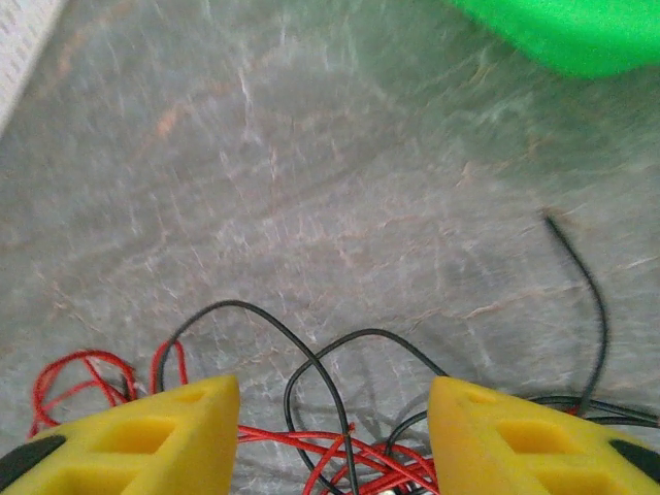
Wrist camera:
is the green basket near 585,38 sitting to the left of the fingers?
No
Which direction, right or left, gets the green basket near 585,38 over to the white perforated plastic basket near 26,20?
Left
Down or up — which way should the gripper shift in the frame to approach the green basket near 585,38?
Up
